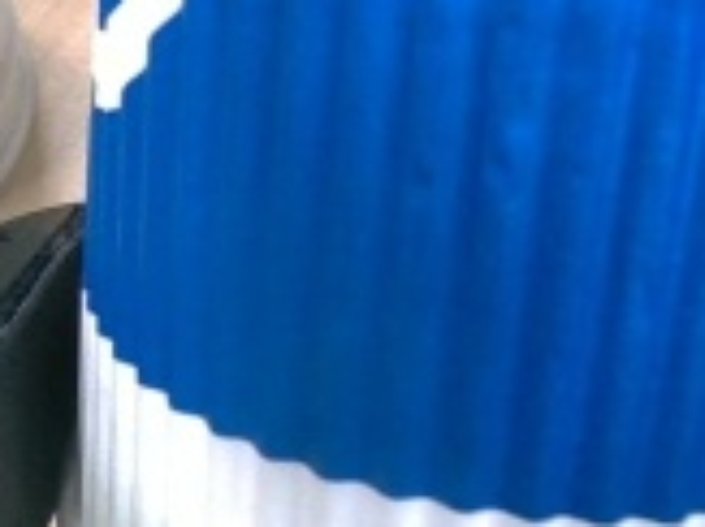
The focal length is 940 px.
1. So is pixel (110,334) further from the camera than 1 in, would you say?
yep
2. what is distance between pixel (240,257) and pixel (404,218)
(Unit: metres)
0.010
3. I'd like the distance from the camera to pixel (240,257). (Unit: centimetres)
5.3
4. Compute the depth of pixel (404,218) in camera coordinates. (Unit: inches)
1.9
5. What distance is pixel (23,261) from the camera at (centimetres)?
8.0
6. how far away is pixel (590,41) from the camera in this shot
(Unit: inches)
1.8
